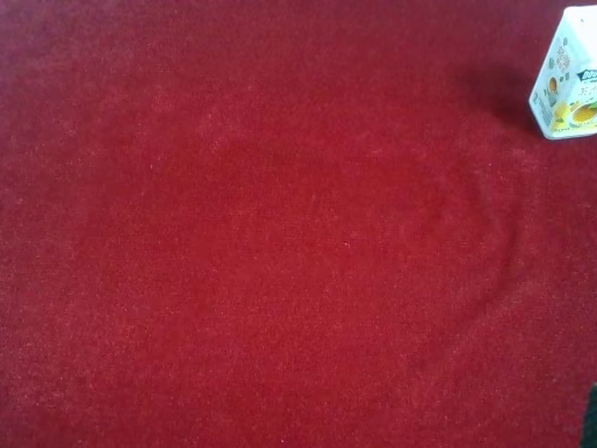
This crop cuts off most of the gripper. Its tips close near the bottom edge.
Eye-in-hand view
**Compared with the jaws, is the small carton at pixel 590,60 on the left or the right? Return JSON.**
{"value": "right"}

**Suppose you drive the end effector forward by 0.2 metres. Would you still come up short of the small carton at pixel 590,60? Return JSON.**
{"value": true}

